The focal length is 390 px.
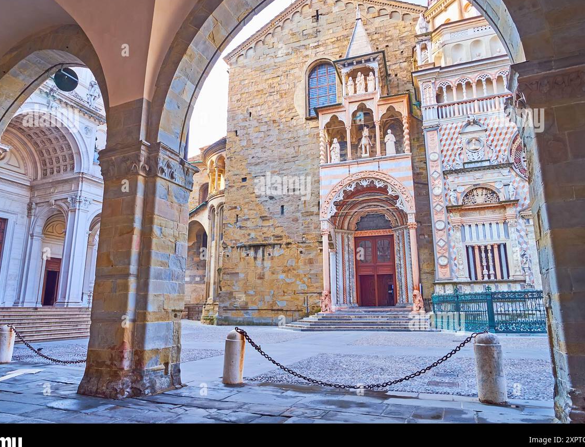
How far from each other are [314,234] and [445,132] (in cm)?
695

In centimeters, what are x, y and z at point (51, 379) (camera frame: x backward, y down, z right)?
(-524, 211, -325)

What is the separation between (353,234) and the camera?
1844 centimetres

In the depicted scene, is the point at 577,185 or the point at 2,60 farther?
the point at 2,60

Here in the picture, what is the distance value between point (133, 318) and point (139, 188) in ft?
5.26

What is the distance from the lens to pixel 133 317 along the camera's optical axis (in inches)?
182

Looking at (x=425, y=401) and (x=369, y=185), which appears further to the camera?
(x=369, y=185)

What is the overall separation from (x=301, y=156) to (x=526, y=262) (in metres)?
10.3

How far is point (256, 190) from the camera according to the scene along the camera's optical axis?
19.3m

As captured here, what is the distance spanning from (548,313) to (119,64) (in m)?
5.93

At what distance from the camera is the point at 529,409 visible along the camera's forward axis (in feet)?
12.4

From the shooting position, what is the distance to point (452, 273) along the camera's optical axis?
14.6 m

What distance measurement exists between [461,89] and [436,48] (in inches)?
109

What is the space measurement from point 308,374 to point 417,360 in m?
2.28

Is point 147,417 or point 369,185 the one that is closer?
point 147,417

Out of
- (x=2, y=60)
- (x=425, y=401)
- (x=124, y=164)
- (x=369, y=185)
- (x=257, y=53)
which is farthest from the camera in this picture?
(x=257, y=53)

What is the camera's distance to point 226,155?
20.5 meters

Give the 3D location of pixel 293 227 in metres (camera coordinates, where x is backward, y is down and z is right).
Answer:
(-18.15, 0.18, 0.03)

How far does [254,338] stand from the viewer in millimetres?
11618

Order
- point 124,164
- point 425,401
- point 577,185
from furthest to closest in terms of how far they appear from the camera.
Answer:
1. point 124,164
2. point 425,401
3. point 577,185

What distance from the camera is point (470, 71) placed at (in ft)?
51.3

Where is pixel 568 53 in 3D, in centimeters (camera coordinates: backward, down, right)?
(-344, -150, 243)

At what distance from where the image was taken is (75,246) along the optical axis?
1654 cm
